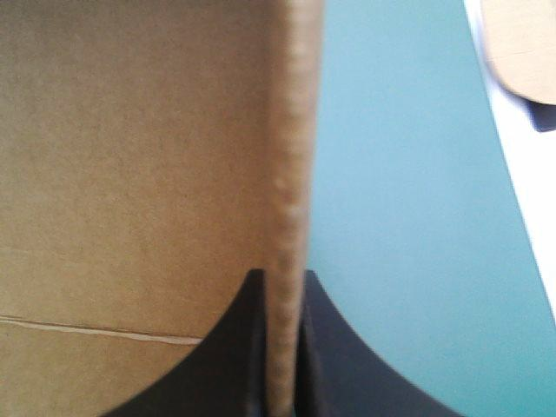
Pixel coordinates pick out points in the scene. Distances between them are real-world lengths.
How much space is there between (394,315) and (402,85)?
0.691ft

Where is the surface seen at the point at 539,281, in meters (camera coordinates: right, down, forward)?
(0.221, 0.079, 0.366)

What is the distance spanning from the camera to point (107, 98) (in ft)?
0.53

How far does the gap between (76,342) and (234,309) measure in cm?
13.7

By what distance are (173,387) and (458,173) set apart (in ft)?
1.22

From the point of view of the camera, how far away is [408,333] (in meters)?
0.36

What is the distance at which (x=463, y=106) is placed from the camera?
0.40 m

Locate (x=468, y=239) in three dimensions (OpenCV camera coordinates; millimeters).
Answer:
(167, 44, 376)

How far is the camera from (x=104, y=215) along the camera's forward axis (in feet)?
0.57

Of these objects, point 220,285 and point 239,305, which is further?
point 220,285

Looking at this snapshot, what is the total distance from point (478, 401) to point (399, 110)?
255 millimetres

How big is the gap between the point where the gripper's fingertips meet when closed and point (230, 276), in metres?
0.06

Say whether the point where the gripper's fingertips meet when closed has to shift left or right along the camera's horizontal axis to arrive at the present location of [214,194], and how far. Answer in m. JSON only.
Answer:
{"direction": "left", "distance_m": 0.026}

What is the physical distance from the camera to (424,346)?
359 mm

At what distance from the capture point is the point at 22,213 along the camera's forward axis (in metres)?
0.18

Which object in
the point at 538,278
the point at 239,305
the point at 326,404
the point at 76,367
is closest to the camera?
the point at 326,404

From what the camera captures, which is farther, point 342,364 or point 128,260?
point 128,260

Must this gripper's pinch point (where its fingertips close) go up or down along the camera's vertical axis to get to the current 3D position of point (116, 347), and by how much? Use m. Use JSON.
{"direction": "down", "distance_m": 0.039}

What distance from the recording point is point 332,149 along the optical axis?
1.309 feet

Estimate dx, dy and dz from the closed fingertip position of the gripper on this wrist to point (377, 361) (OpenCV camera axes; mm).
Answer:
(16, -2, -46)

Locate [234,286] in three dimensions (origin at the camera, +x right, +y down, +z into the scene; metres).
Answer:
(-0.018, 0.042, 0.184)

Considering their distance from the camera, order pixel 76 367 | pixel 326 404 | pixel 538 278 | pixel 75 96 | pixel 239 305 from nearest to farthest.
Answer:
pixel 326 404
pixel 239 305
pixel 75 96
pixel 76 367
pixel 538 278

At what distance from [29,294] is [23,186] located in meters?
0.05

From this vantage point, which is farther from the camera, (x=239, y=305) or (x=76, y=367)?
(x=76, y=367)

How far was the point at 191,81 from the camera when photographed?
15.7 centimetres

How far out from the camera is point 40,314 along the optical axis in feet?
0.64
